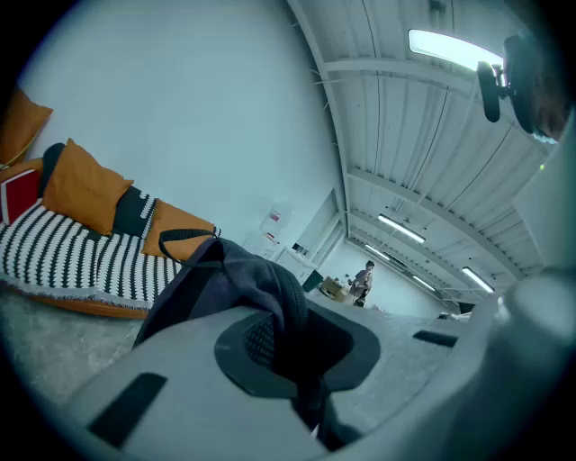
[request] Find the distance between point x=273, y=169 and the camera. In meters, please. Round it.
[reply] I'd say 1.5 metres.
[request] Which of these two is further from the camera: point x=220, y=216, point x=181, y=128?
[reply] Farther: point x=220, y=216
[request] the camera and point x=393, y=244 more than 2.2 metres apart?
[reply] Yes
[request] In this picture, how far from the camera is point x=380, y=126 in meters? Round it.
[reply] Roughly 1.4 metres.
